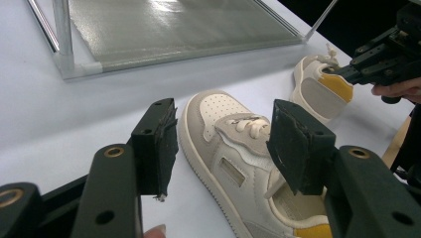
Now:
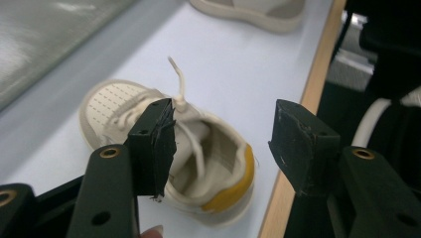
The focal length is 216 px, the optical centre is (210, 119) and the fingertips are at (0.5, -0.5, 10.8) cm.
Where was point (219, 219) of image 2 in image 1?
out of view
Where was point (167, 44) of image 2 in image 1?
[259, 91]
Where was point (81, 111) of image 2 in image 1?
[195, 102]
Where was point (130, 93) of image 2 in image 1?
[241, 109]
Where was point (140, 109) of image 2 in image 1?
[258, 124]
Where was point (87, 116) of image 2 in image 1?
[201, 108]
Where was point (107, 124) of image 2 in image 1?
[220, 122]
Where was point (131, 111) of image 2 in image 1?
[249, 121]
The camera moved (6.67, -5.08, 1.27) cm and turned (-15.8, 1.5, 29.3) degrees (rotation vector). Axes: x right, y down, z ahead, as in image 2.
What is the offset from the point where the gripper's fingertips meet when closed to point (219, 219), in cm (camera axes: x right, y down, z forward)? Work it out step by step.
Same point in image 1: out of view, so can't triangulate
Depth ≈ 17.1 cm
Right of the camera = (x − centre x) × depth ÷ focal length = (219 − 210) × 17.1 ÷ 216 = 0.7 cm
Down from the camera = (y − centre y) × depth ÷ focal length = (219 − 119) × 17.1 ÷ 216 = 7.9 cm
Offset = (right, down, depth) − fingertips = (0.7, 7.9, 17.1) − (0.5, -0.5, 10.8) = (0.2, 8.4, 6.3) cm
Between the fingers? no
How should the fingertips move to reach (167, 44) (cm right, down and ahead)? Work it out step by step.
Same point in image 1: (259, 91)
Lens distortion: small
Without the rotation = (259, 91) rotated by (15.8, -1.5, -29.3) degrees = (220, 8)
Parallax in x = 220 − 167 = 53 px
Pixels from centre = 220 − 210 = 10 px
Depth = (focal length × move right − pixels from centre × move ahead) ÷ parallax = (216 × 6.67 − 10 × 1.27) ÷ 53 = (1440.72 − 12.7) ÷ 53 = 1428.02 ÷ 53 = 26.9 cm
Right of the camera = (x − centre x) × depth ÷ focal length = (167 − 210) × 26.9 ÷ 216 = -5.4 cm
Down from the camera = (y − centre y) × depth ÷ focal length = (44 − 119) × 26.9 ÷ 216 = -9.3 cm
Offset = (right, down, depth) − fingertips = (-5.4, -9.3, 26.9) − (0.5, -0.5, 10.8) = (-5.9, -8.8, 16.1) cm
Between the fingers? no
